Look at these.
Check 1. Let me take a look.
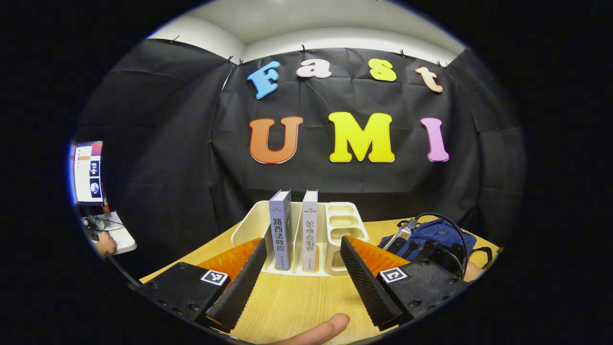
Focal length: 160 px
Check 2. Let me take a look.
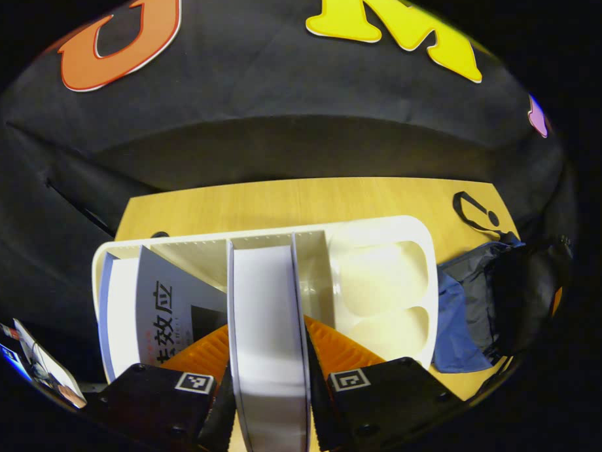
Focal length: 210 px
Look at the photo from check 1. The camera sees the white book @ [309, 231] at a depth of 33.5 cm.
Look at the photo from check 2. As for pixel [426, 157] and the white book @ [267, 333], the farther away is pixel [426, 157].
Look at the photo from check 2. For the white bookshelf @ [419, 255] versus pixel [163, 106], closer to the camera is the white bookshelf @ [419, 255].
